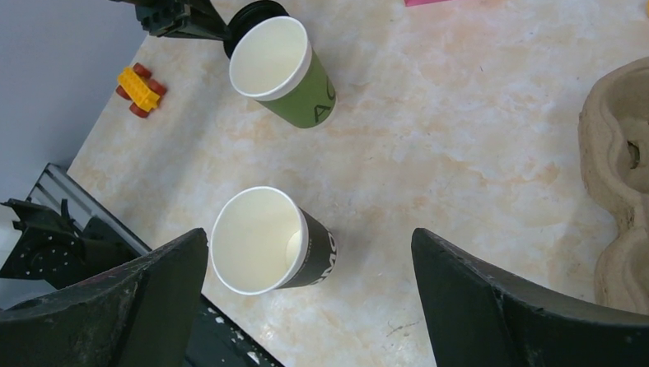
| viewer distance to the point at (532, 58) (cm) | 34.8 |
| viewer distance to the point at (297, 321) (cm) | 36.6 |
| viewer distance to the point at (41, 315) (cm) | 6.0 |
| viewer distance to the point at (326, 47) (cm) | 46.1 |
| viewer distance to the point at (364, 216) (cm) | 37.1 |
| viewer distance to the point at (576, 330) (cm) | 5.6 |
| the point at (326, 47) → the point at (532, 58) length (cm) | 23.6 |
